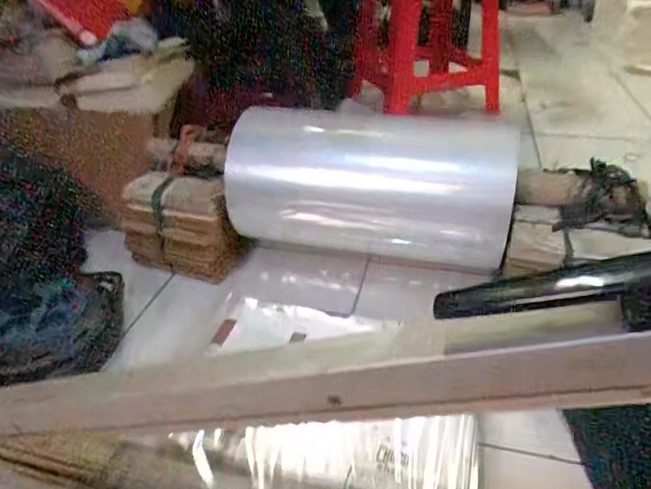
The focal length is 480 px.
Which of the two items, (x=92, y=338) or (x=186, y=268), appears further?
(x=186, y=268)

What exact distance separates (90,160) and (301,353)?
2.061ft

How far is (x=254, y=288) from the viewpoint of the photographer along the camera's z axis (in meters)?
0.77

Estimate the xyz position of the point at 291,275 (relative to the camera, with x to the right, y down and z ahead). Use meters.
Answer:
(-0.053, 0.049, 0.764)

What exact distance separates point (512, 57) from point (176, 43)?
1.32m

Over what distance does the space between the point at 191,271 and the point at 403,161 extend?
14.38 inches

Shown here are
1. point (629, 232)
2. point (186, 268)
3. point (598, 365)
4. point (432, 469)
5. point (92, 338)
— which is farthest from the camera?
point (186, 268)

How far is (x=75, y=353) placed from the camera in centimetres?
65.2

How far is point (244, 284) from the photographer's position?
0.77 metres

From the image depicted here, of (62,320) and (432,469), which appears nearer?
(432,469)

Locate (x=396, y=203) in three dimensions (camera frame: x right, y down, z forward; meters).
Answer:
(0.094, -0.054, 0.638)

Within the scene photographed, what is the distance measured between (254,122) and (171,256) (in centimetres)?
24.1

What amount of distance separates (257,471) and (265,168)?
0.40m

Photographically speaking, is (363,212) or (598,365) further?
(363,212)

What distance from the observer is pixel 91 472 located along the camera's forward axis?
1.551 ft

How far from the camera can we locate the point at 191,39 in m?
0.79

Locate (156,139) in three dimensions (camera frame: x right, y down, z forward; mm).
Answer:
(-270, -168, 778)

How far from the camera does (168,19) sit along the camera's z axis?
2.536 feet

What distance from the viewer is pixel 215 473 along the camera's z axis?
458mm

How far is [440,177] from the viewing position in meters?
0.62

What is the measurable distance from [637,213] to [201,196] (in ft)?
1.88

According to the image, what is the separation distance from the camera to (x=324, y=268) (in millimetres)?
763

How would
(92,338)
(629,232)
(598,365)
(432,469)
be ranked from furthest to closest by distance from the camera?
1. (92,338)
2. (629,232)
3. (432,469)
4. (598,365)
